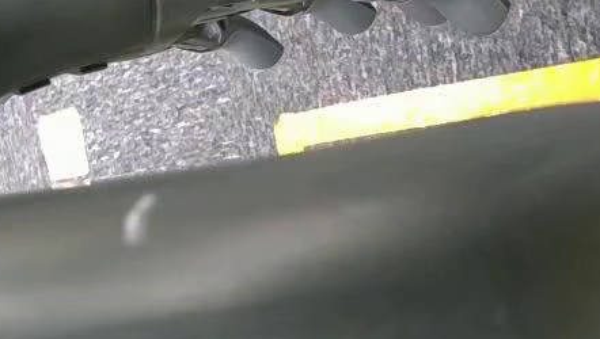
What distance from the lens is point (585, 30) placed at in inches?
20.94

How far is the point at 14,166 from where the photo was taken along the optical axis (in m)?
1.053

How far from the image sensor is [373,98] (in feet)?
2.176

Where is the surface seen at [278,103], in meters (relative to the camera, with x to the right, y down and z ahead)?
(-0.024, -0.082, 0.736)

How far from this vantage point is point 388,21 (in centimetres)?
63.9

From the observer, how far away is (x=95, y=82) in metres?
0.909

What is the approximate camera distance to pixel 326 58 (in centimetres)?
68.9

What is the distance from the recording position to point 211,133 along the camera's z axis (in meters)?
0.802

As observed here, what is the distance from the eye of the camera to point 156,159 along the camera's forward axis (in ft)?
2.840

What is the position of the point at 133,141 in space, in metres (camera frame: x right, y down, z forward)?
(-0.242, -0.041, 0.885)

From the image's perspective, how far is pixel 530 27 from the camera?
1.835 feet
